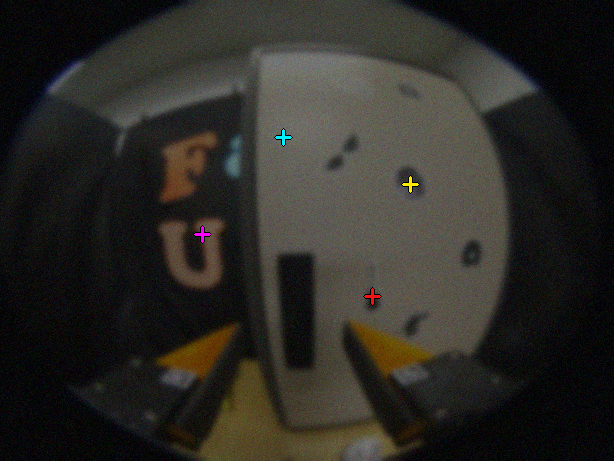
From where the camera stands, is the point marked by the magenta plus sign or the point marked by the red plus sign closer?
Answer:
point marked by the red plus sign
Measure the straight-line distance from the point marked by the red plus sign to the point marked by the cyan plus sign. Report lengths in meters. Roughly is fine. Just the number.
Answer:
0.20
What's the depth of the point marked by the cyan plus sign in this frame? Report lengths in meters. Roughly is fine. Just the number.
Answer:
0.19
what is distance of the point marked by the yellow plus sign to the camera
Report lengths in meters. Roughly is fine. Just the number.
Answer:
0.20
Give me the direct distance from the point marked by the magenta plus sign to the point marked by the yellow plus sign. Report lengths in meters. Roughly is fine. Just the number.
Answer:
0.76
